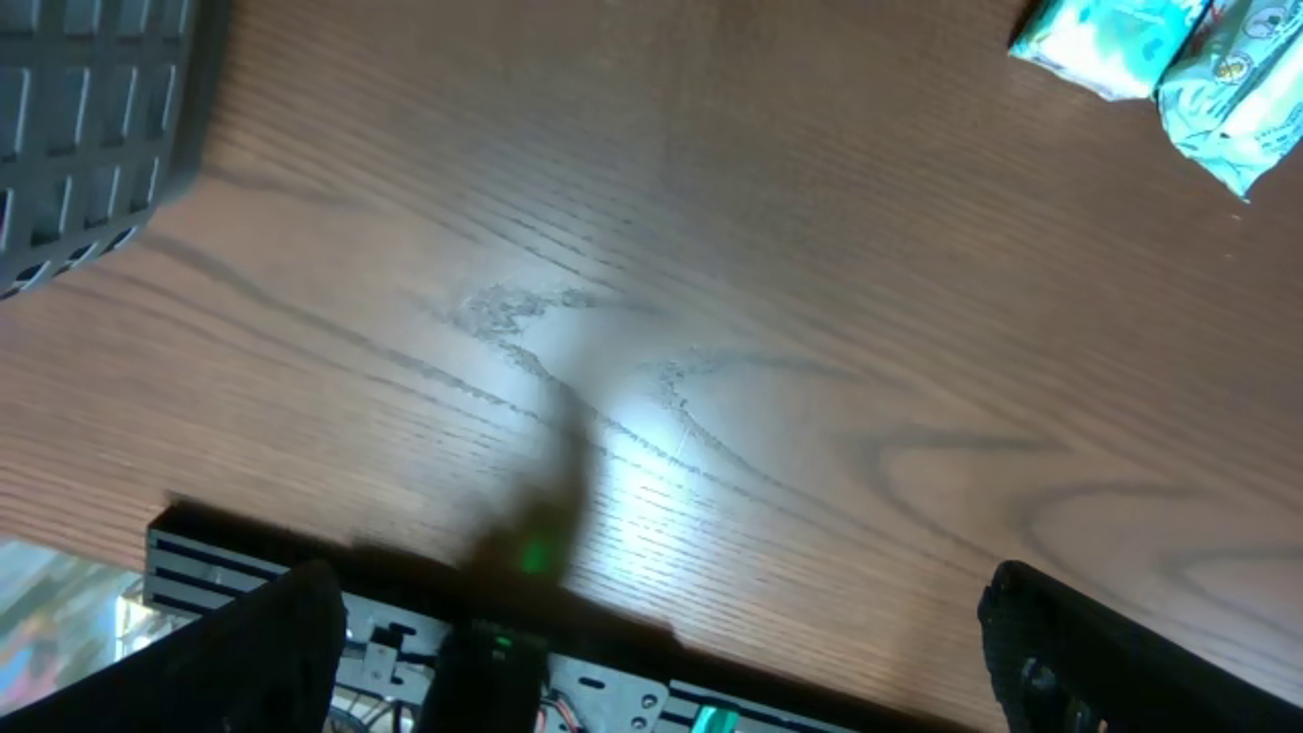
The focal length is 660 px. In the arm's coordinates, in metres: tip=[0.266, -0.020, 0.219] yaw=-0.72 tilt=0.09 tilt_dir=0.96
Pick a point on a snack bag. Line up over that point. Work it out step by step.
Snack bag: at (1106, 41)
Going straight down, the gripper lands at: (660, 262)
Error right in the picture ~ 0.163 m
Error up in the picture ~ 0.094 m
Picture right, in the arm's axes = (cos(yaw), sin(yaw)) = (cos(-0.72), sin(-0.72)) = (0.752, -0.659)
Picture up, in the arm's axes = (-sin(yaw), cos(yaw)) = (0.659, 0.752)
Move = error right * picture right + error up * picture up = 0.163 * (0.752, -0.659) + 0.094 * (0.659, 0.752) = (0.185, -0.037) m
New position = tip + move = (0.266, -0.020) + (0.185, -0.037) = (0.451, -0.057) m
Length of the move = sqrt(0.185**2 + (-0.037)**2) = 0.189 m
Lined up before the move (within 0.02 m)? 0.189 >= 0.02, so no
